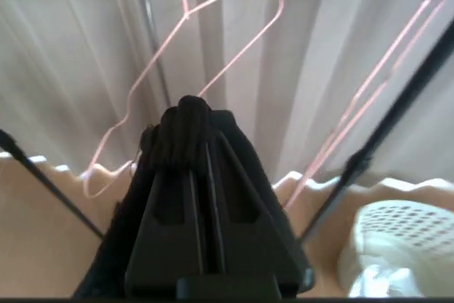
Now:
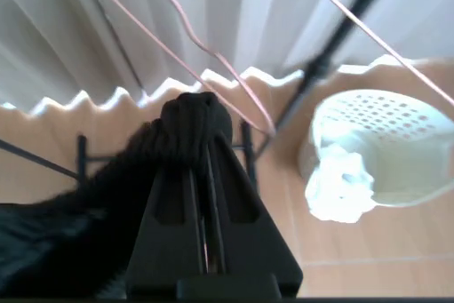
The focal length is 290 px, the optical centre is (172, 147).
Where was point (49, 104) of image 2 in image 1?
[98, 169]
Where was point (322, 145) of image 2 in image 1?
[365, 252]
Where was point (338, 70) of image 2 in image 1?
[382, 182]
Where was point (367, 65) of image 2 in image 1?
[414, 183]
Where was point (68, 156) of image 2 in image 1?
[104, 221]
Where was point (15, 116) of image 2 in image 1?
[65, 178]
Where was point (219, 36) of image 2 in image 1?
[264, 132]
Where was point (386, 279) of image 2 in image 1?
out of view
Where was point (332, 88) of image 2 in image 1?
[376, 197]
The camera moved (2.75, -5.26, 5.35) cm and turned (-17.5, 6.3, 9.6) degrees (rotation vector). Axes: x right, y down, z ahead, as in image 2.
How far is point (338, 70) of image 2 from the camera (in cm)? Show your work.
Match in image 1: (382, 182)
Lens distortion: small
Without the rotation = (382, 182) rotated by (17.5, -6.3, -9.6) degrees = (337, 62)
Parallax in y = 62 - 70 = -8 px, too small to triangulate
Depth ≈ 128.4 cm
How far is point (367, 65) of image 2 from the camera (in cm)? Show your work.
Match in image 1: (414, 183)
Lens distortion: small
Without the rotation = (414, 183) rotated by (17.5, -6.3, -9.6) degrees = (365, 58)
Parallax in y = 58 - 65 = -7 px, too small to triangulate
Depth ≈ 125.5 cm
